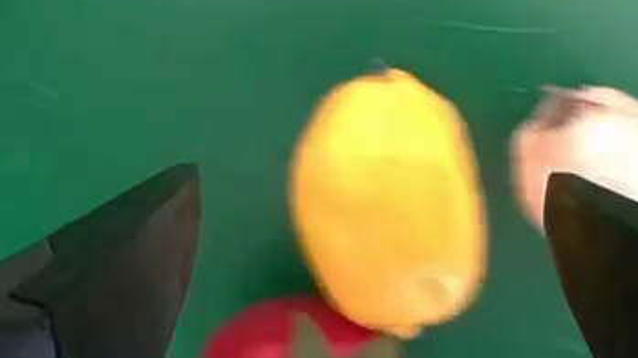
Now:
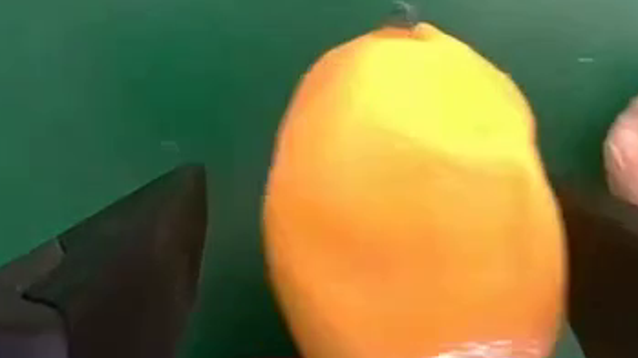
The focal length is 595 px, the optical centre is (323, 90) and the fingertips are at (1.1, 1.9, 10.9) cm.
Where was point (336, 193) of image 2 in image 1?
[333, 180]
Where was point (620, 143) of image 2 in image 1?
[517, 139]
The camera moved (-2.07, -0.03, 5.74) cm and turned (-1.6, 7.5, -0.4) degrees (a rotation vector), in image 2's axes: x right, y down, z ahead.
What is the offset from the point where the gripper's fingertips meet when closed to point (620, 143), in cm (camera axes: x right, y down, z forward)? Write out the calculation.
In image 1: (517, 139)
Lens distortion: small
Corrected for the turn = (517, 139) rotated by (1.6, -7.5, 0.4) degrees = (433, 122)
Parallax in x = 433 − 620 = -187 px
Pixels from centre = 433 − 323 = 110 px
Depth = (focal length × move right − pixels from centre × move ahead) ÷ parallax = (595 × (-2.07) − 110 × 5.74) ÷ (-187) = (-1231.65 − 631.4) ÷ (-187) = -1863.05 ÷ (-187) = 10.0 cm
Right of the camera = (x − centre x) × depth ÷ focal length = (620 − 323) × 10.0 ÷ 595 = 5.0 cm
Down from the camera = (y − centre y) × depth ÷ focal length = (143 − 90) × 10.0 ÷ 595 = 0.9 cm
Offset = (right, down, depth) − fingertips = (5.0, 0.9, 10.0) − (1.1, 1.9, 10.9) = (3.9, -1.0, -0.9) cm
Between the fingers? maybe
